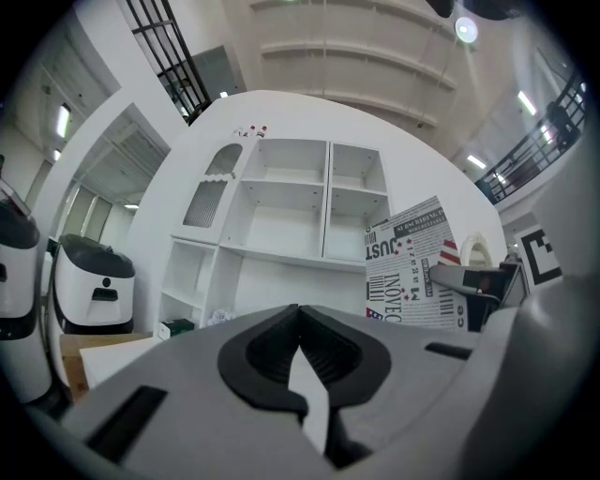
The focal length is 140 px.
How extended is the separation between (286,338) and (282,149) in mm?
911

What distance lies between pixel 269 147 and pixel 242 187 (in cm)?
34.2

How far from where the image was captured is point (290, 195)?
68.5cm

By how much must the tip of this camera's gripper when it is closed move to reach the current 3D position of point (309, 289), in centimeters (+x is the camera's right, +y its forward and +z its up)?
(5.1, 57.5, -20.5)

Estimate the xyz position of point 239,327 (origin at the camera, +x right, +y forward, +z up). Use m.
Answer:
(-0.033, 0.069, -0.051)

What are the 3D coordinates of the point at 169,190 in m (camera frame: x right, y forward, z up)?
(-1.134, 0.960, 0.415)

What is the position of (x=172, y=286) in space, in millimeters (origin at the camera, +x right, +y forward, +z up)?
(-604, 534, -236)

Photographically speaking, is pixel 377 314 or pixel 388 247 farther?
pixel 388 247

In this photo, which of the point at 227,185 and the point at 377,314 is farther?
the point at 227,185

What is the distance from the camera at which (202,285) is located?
698 mm

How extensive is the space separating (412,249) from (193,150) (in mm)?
1795

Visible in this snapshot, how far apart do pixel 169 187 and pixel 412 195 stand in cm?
199.8

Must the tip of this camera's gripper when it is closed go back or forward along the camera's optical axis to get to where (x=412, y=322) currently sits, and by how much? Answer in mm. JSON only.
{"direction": "forward", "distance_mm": 55}

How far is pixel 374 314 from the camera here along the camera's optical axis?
0.22 meters

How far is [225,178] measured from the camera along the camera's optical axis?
606mm

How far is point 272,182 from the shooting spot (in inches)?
23.81

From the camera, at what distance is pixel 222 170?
2.087 feet

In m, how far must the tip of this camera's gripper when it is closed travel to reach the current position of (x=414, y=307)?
0.19

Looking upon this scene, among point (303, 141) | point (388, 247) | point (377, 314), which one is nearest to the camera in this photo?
point (377, 314)

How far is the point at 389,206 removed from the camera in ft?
1.76

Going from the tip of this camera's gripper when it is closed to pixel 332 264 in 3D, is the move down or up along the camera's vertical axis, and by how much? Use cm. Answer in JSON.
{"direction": "down", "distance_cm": 5.3}

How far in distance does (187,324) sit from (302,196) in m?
0.89

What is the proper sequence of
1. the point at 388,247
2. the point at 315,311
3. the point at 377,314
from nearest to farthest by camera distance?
the point at 315,311
the point at 377,314
the point at 388,247

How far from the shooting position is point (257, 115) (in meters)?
1.24

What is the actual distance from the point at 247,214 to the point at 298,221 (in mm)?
282

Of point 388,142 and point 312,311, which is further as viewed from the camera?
point 388,142

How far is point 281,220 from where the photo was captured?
2.629 feet
